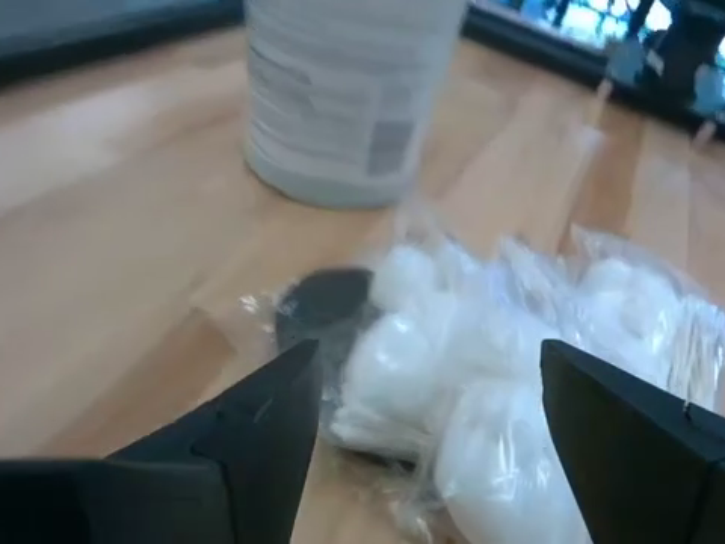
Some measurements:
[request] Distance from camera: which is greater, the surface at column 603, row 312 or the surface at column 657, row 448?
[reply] the surface at column 603, row 312
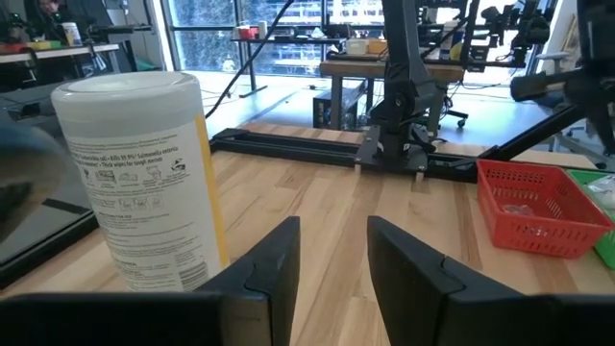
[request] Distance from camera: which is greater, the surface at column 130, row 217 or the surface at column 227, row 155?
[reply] the surface at column 227, row 155
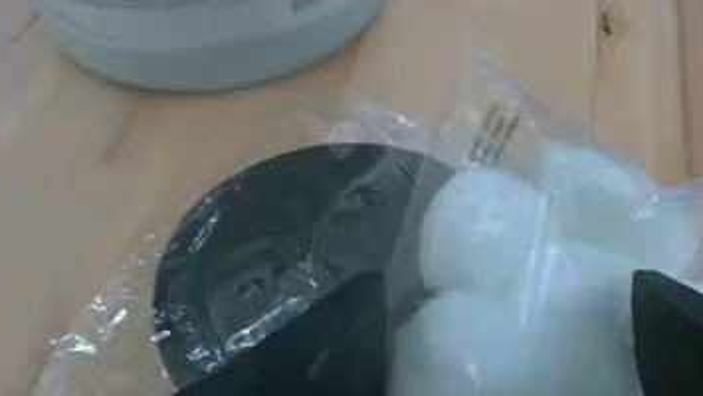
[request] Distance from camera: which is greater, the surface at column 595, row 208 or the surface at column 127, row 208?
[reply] the surface at column 127, row 208
